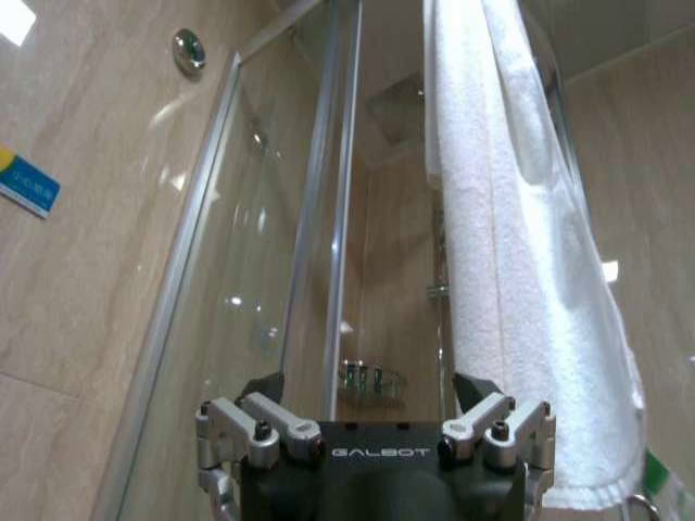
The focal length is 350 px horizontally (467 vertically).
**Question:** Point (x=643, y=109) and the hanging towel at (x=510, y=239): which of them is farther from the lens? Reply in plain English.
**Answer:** In terms of distance to the camera, between point (x=643, y=109) and the hanging towel at (x=510, y=239) the larger belongs to point (x=643, y=109).

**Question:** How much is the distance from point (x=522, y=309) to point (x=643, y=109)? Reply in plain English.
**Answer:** Straight-line distance, point (x=522, y=309) to point (x=643, y=109): 127.8 centimetres.

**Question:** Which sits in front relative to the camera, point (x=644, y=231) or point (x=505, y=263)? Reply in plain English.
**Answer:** In this photo, of point (x=644, y=231) and point (x=505, y=263), the one closer to the camera is point (x=505, y=263).

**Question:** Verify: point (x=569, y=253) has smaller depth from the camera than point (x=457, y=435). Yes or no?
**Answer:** No.

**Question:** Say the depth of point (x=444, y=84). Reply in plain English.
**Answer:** Point (x=444, y=84) appears at a camera distance of 58.9 centimetres.

